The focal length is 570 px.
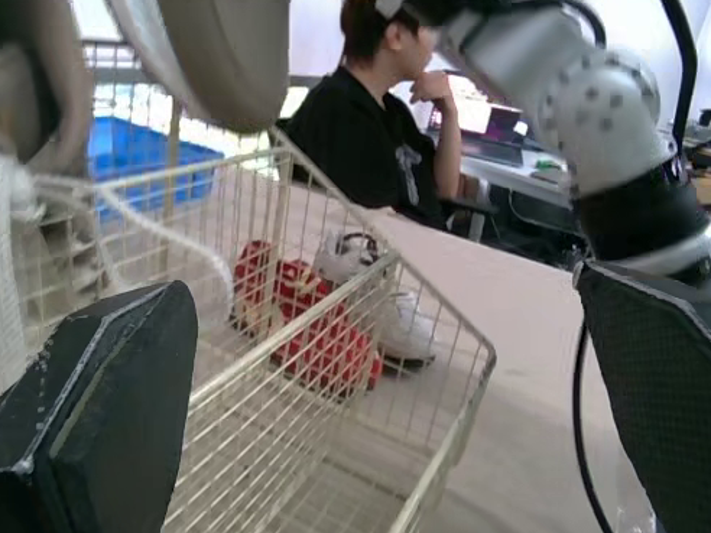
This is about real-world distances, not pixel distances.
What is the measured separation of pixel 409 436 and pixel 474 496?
0.05 m

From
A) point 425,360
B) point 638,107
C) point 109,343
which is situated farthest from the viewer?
point 425,360

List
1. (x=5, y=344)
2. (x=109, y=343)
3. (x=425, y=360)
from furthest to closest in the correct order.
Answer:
(x=425, y=360), (x=5, y=344), (x=109, y=343)

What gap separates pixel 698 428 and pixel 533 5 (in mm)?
254

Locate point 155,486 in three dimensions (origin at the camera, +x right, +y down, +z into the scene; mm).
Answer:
(-26, 29, 75)

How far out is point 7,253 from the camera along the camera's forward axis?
16.1 cm

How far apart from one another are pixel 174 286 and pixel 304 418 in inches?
11.71

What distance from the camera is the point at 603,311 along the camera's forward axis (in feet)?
0.31

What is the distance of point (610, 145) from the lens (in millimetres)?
274

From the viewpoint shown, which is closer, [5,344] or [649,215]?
[5,344]

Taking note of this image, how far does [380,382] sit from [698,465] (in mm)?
355

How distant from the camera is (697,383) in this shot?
0.07m

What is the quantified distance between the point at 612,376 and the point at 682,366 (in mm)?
21

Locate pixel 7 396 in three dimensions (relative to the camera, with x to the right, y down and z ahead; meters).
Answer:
(-0.037, 0.014, 0.060)

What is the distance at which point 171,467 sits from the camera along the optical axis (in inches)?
3.26

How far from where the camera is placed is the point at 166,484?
0.08 metres

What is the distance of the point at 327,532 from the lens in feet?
0.97

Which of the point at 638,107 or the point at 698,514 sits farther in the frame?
the point at 638,107

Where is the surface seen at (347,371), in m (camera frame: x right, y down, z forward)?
(-0.006, 0.073, 0.402)

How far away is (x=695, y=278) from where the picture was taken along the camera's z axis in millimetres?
281

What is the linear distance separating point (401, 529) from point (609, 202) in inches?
7.19

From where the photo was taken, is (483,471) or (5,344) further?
(483,471)

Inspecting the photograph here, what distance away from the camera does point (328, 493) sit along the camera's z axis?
31.9cm
